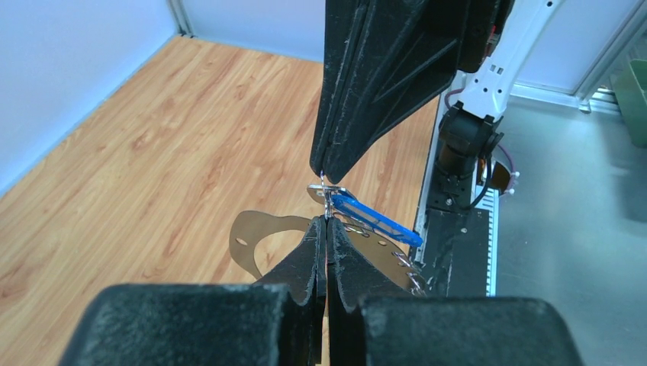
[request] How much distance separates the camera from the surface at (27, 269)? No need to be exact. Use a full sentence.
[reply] The surface at (27, 269) has a depth from the camera of 499 mm.
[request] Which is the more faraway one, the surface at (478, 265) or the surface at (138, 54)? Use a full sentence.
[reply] Of the pair the surface at (478, 265) and the surface at (138, 54), the one farther out is the surface at (138, 54).
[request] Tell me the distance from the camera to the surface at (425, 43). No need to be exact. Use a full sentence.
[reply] In this image, the depth of the surface at (425, 43) is roughly 142 mm.
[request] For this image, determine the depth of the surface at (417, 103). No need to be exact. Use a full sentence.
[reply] The image puts the surface at (417, 103) at a depth of 159 mm.
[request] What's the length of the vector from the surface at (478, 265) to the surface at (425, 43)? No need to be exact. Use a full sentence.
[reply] As the crow flies, the surface at (478, 265) to the surface at (425, 43) is 441 mm.
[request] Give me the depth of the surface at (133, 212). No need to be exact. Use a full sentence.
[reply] The distance from the camera to the surface at (133, 212) is 558 mm.
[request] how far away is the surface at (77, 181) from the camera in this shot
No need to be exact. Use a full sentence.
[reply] The surface at (77, 181) has a depth from the camera of 598 mm.
